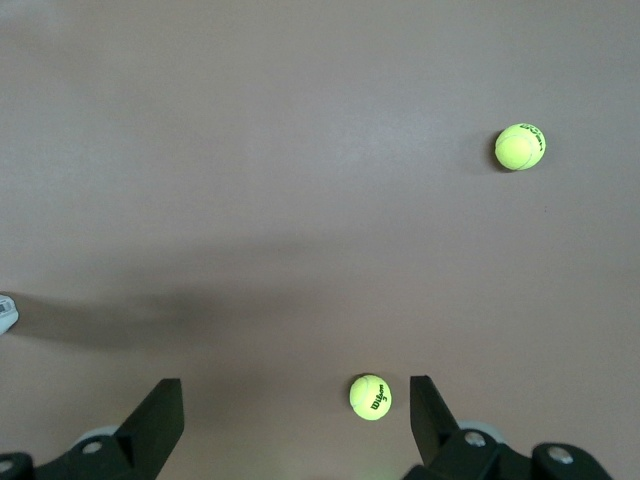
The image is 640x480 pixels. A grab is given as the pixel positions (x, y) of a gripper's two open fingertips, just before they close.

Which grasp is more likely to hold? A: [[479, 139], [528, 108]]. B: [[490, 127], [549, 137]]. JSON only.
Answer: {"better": "B", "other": "slips"}

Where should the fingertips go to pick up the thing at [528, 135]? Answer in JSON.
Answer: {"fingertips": [[514, 118], [519, 176]]}

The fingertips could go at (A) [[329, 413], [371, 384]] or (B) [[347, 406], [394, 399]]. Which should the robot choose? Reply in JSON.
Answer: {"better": "B", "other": "finger_hits_object"}

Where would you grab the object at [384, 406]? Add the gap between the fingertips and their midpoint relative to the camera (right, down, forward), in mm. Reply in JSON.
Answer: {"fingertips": [[344, 398], [395, 391]], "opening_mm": 85, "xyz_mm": [78, 251, 631]}

